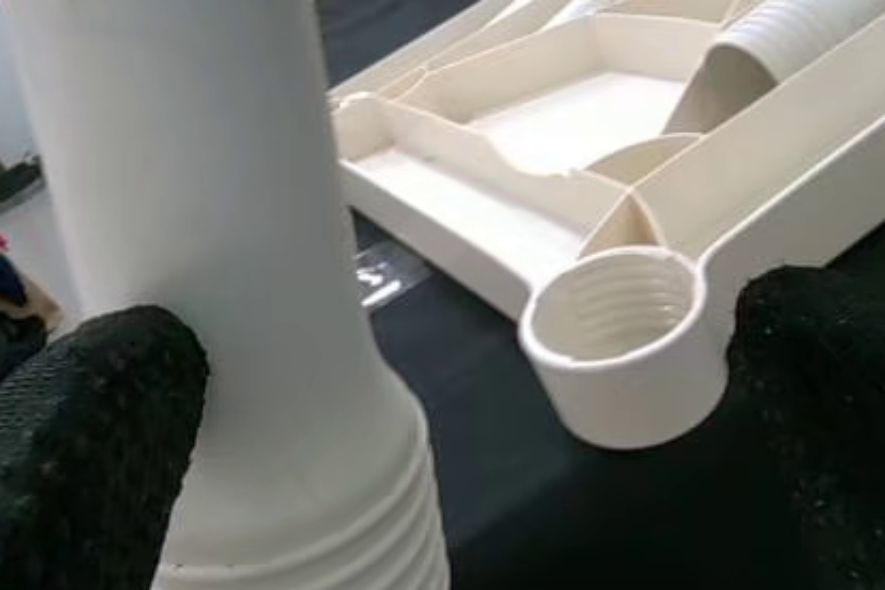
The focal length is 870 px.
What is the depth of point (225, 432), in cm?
11.3
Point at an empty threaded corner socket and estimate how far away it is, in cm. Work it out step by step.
Location: (610, 328)
Edges: (588, 260), (677, 437)
Size in the image = sqrt((677 - 588)^2 + (437 - 260)^2) = 198 px
True size: about 5.5 cm
Distance from the camera = focal length * true size / size in the image = 870 * 5.5 / 198 = 24.2 cm
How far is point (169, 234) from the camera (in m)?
0.104
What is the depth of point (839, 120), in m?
0.282
